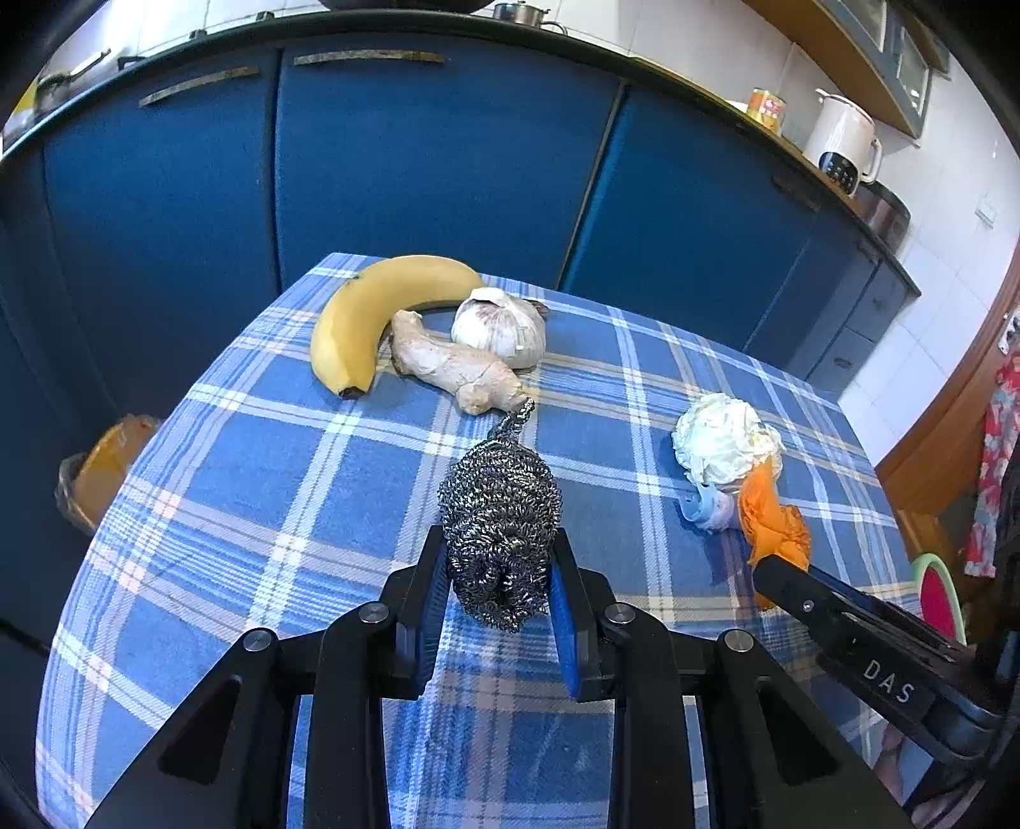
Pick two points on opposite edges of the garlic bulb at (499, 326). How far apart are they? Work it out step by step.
True size ~ 5.3 cm
Edge pixels: (456, 312), (546, 342)
Size in the image = sqrt((546 - 456)**2 + (342 - 312)**2) = 95 px
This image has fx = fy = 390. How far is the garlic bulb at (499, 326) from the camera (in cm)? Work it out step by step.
Distance from the camera = focal length * true size / size in the image = 390 * 5.3 / 95 = 21.8 cm
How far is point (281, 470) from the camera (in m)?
0.15
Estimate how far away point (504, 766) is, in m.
0.10
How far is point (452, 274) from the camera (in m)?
0.24
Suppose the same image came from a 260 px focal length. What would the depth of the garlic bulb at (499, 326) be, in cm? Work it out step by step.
Distance from the camera = focal length * true size / size in the image = 260 * 5.3 / 95 = 14.5 cm
